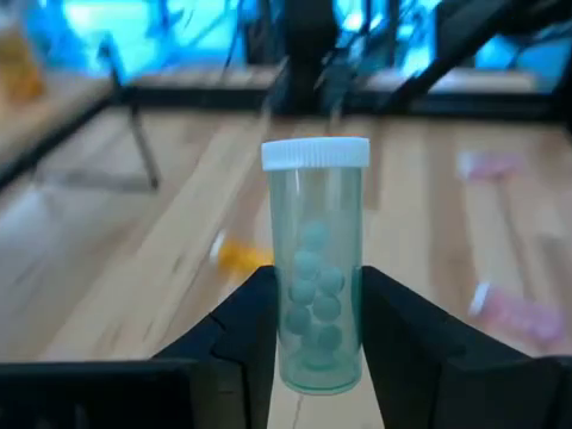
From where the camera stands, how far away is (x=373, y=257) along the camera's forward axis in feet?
1.23

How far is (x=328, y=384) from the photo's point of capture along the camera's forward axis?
0.298ft

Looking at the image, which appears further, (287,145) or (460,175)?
(460,175)

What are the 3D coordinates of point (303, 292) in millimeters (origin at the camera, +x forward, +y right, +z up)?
(90, 4, -18)

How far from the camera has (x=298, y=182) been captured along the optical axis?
88 mm

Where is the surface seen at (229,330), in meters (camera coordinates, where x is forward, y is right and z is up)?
(0.068, -0.010, -0.021)

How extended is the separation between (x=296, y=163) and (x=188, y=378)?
60 mm

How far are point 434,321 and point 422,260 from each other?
0.32 m

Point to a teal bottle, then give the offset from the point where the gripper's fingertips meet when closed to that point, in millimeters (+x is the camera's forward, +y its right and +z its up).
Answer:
(314,262), offset (-21, -2, 9)

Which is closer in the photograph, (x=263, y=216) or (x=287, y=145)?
(x=287, y=145)

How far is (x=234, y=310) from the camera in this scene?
77mm

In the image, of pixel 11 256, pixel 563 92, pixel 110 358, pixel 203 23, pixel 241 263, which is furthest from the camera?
pixel 203 23

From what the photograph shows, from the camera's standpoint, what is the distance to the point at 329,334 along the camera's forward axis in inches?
3.58

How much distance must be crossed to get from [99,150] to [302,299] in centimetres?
57.7

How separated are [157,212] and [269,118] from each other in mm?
256

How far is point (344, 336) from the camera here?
0.09 m

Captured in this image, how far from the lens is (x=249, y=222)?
42.9cm

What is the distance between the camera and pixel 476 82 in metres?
0.64
